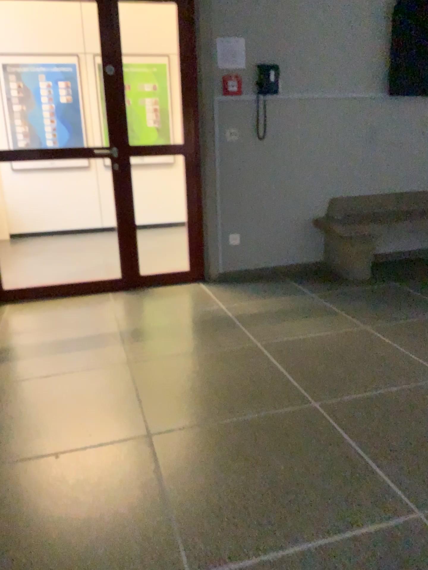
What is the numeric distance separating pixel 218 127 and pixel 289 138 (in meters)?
0.60

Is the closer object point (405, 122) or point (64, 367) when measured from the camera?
point (64, 367)

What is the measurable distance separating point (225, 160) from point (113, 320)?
1562 millimetres

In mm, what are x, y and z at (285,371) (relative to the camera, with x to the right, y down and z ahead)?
(354, 457, 2350)

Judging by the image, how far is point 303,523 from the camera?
56.1 inches

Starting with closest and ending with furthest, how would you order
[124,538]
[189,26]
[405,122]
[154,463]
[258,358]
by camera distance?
[124,538], [154,463], [258,358], [189,26], [405,122]

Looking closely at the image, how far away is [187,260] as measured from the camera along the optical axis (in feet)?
13.0

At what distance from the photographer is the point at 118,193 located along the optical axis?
143 inches

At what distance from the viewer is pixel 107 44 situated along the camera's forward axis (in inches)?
133

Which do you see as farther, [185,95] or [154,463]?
[185,95]

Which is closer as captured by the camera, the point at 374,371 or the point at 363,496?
the point at 363,496

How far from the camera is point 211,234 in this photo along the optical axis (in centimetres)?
389

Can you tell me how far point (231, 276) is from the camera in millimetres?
3967

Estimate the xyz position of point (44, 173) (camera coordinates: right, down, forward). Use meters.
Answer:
(-1.22, -0.76, 3.47)

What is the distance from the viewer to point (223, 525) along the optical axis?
1.43 m

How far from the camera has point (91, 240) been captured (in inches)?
148

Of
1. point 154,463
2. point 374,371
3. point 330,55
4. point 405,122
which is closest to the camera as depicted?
point 154,463

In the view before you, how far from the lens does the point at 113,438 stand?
185 cm

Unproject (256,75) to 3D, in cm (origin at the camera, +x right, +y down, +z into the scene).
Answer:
(33, -153, 362)

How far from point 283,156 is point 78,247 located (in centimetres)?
179

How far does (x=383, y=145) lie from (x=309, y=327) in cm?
206

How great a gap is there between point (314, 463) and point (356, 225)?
2381 mm

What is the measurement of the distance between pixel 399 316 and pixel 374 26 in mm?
2364
